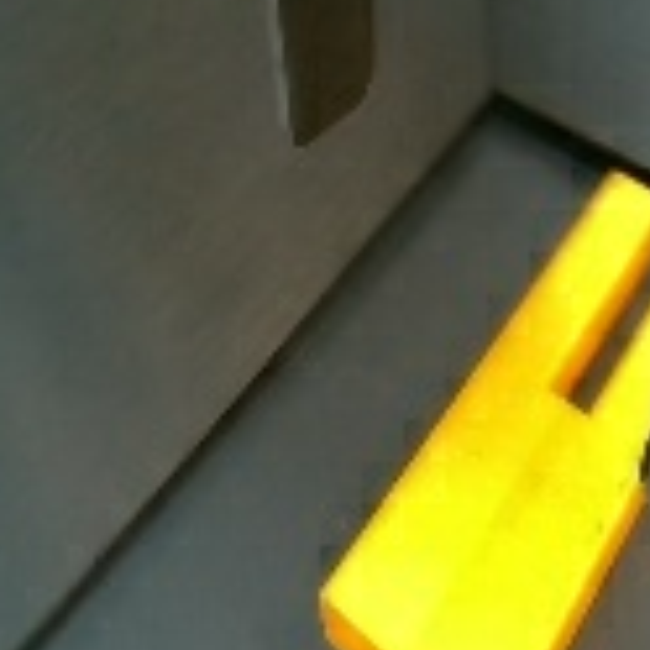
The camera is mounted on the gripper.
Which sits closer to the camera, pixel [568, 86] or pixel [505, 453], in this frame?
pixel [505, 453]
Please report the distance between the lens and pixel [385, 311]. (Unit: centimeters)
27.4
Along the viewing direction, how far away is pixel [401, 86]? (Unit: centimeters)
29.2
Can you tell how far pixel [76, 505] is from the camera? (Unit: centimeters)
22.4
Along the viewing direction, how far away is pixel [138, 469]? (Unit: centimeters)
23.4
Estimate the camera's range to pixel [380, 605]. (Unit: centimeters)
19.6
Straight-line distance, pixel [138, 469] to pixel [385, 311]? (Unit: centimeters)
8.8
